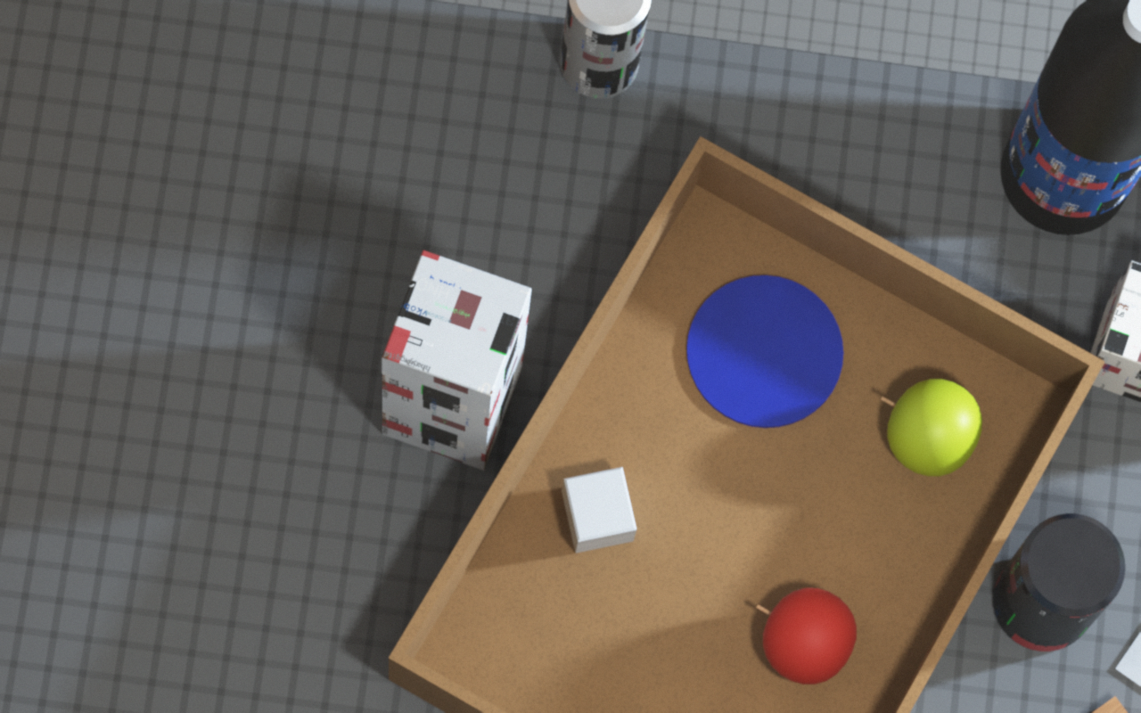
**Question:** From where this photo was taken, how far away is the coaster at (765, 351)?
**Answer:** About 2.57 metres.

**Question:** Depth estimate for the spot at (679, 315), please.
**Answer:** About 2.57 metres.

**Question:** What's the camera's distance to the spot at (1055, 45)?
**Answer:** About 2.41 metres.

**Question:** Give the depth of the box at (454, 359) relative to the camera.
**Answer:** About 2.36 metres.

